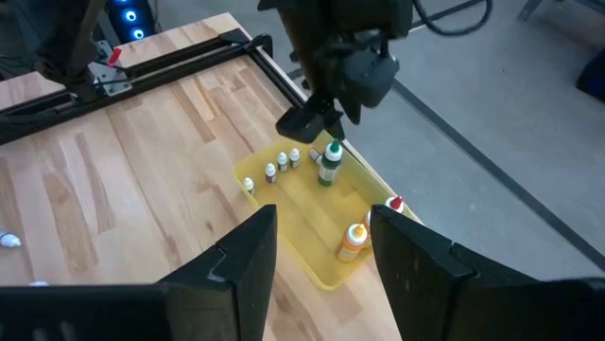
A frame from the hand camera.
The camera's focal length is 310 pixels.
sideways offset the green-capped bottle located at (330,163) vs gripper
Roughly is fine. Spell it out.
Right by four centimetres.
97 centimetres forward along the gripper axis — would that still leave it short of the green-capped bottle located at (330,163)? Answer yes or no.
No.
